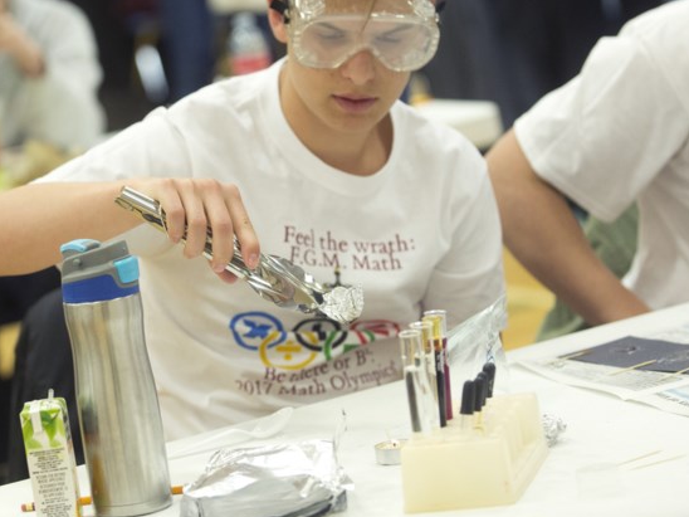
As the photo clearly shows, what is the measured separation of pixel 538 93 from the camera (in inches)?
201

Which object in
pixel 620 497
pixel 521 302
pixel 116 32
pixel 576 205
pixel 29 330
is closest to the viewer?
pixel 620 497

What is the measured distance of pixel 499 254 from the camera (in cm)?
222

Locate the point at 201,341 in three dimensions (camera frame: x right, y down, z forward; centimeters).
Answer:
(-20, 12, 215)

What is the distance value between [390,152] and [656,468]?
767mm

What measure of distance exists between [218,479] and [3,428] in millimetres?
2405

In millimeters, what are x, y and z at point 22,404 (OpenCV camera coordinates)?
(-438, 199, 2038)

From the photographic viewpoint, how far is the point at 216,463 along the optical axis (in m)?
1.66

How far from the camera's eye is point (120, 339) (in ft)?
5.14

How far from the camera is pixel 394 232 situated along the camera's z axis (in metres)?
2.15

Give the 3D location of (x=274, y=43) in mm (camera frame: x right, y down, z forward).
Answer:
(-295, -910, 6374)

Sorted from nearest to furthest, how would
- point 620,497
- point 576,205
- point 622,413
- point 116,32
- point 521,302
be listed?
point 620,497
point 622,413
point 576,205
point 521,302
point 116,32

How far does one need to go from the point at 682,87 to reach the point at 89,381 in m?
1.19

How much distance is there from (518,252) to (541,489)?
0.98 m

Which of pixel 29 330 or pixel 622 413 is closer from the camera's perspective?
pixel 622 413

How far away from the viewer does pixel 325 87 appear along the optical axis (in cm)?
204

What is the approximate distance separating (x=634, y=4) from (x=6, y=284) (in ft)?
8.35

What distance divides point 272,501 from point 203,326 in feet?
2.11

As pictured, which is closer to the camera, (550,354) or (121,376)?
(121,376)

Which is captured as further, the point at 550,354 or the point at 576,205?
the point at 576,205

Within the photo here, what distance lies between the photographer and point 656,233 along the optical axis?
2539mm

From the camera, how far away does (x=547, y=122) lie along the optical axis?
2.45 m

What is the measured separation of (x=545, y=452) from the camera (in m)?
1.65
